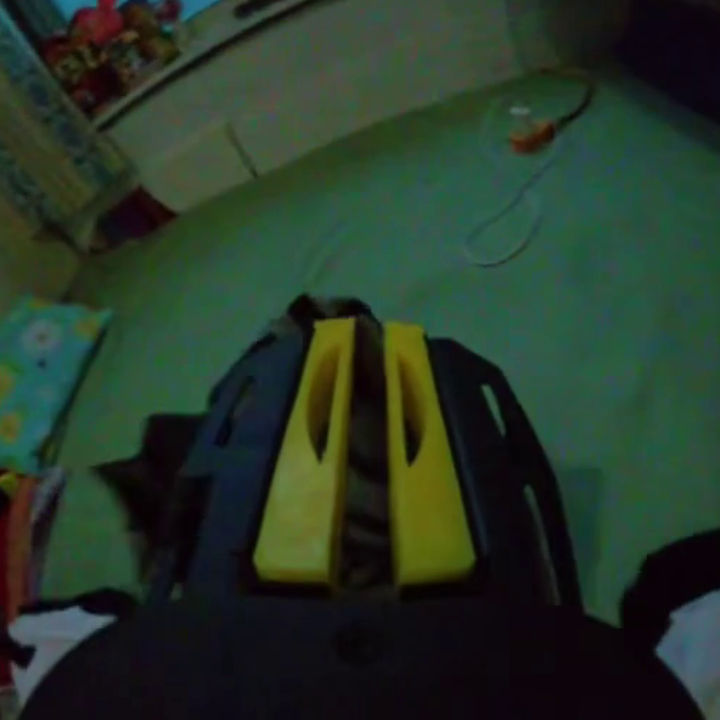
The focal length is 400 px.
### So how much further back is point x=223, y=291 than point x=558, y=320, then? Give it in inches. A rough figure will do. Return JSON.
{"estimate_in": 18}

### For this image, determine the depth of point x=505, y=204. Give it in inches. A rough figure will do. Return JSON.
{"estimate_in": 29}

### Range to point x=657, y=70? Give it in inches. A rough figure will do. Return JSON.
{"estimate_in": 31}

### how far away is point x=218, y=287 from the camera in this shot
Give it in inches. A rough figure will do. Return JSON.
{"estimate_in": 40}

